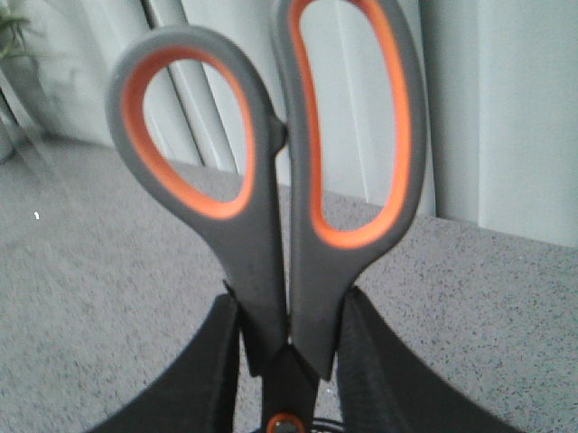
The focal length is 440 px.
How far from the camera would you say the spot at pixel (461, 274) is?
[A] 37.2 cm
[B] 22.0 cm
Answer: [A]
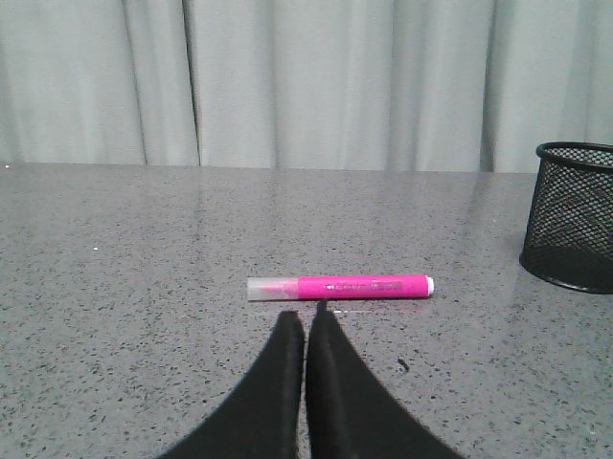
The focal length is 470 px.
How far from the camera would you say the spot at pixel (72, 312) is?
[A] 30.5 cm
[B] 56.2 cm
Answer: [A]
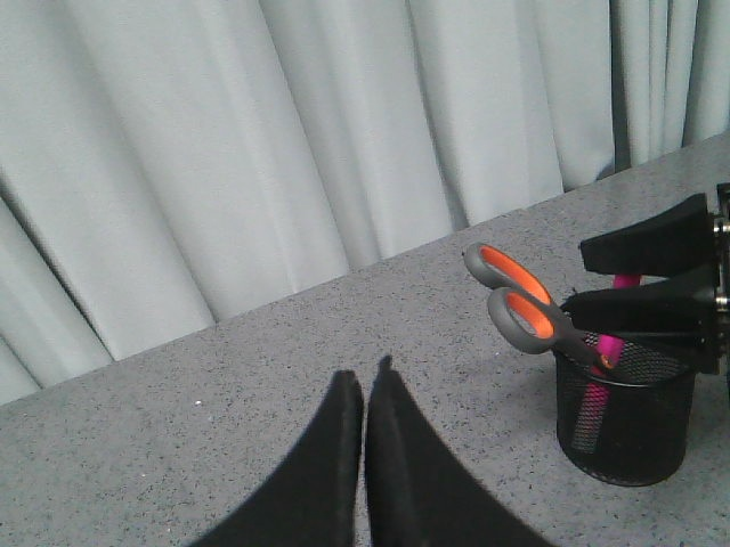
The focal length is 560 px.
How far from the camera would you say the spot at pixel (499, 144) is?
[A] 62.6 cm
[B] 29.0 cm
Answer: [A]
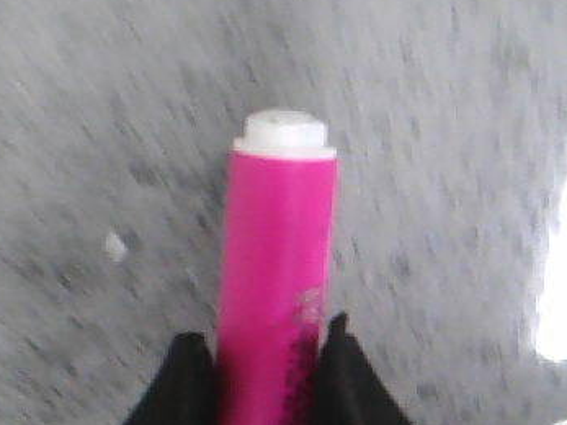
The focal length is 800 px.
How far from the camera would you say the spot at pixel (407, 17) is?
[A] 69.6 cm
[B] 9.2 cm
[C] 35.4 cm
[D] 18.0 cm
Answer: [D]
